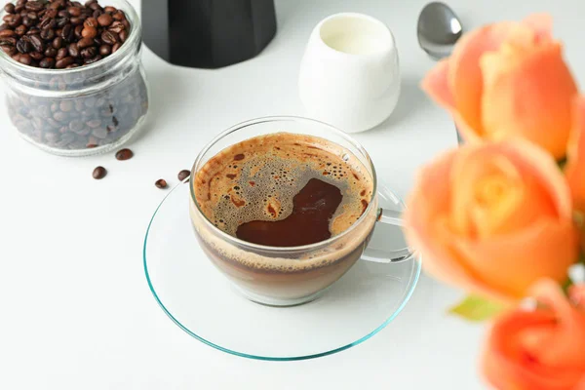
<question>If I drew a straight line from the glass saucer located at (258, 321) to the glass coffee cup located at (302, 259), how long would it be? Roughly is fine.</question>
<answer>3 inches</answer>
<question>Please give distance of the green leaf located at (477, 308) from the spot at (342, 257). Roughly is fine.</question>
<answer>11 inches</answer>
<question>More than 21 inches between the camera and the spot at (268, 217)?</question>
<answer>yes</answer>
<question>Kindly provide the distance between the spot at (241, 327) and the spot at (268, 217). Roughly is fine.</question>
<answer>3 inches</answer>
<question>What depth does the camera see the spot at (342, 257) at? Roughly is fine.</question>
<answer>25 inches</answer>
